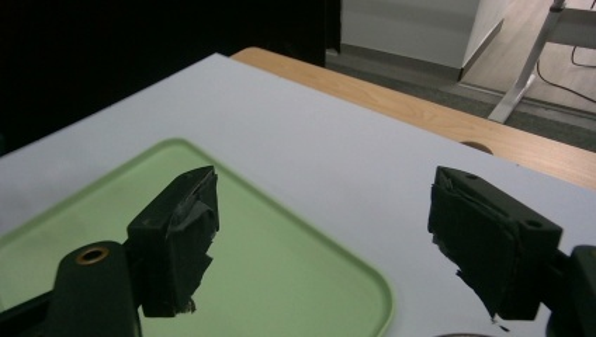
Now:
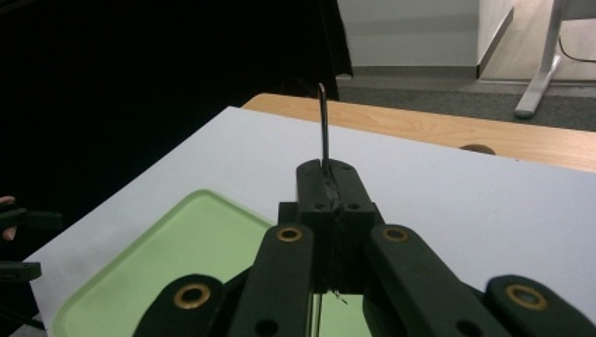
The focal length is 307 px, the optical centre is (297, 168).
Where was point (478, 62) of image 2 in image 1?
[463, 65]
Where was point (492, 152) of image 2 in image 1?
[491, 152]
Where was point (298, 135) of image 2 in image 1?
[294, 99]
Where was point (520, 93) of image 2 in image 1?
[494, 103]
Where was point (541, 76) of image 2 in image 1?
[515, 91]
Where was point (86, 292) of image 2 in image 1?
[25, 233]
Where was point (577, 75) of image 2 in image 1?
[545, 97]
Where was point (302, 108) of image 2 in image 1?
[298, 72]
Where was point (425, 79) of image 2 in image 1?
[409, 71]
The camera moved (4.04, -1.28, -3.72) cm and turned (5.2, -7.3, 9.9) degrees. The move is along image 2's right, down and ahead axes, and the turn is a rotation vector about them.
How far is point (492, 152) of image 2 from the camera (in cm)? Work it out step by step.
In image 1: (491, 152)
Lens distortion: small
Corrected for the turn = (491, 152) rotated by (-5.2, 7.3, -9.9) degrees = (545, 140)
Disparity in x = 545 - 492 = 53 px
Pixels from centre = 545 - 297 = 248 px
Depth = (focal length * move right - pixels from centre * move ahead) / disparity = (307 * 4.04 - 248 * (-3.72)) / 53 = (1240.28 - (-922.56)) / 53 = 2162.84 / 53 = 40.8 cm
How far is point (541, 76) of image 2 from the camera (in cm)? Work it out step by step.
In image 1: (515, 91)
Lens distortion: small
Corrected for the turn = (515, 91) rotated by (-5.2, 7.3, -9.9) degrees = (557, 71)
Disparity in x = 557 - 541 = 16 px
Pixels from centre = 557 - 297 = 260 px
Depth = (focal length * move right - pixels from centre * move ahead) / disparity = (307 * 4.04 - 260 * (-3.72)) / 16 = (1240.28 - (-967.2)) / 16 = 2207.48 / 16 = 138.0 cm
